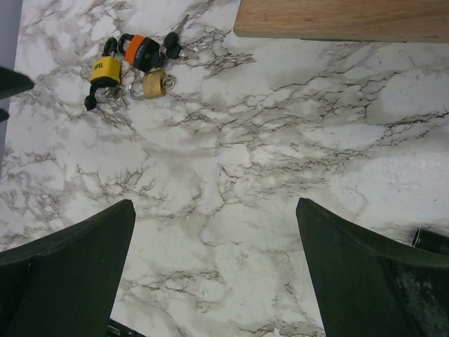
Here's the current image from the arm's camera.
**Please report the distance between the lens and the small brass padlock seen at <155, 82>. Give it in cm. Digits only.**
38.2

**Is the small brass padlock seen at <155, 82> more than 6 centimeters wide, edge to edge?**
no

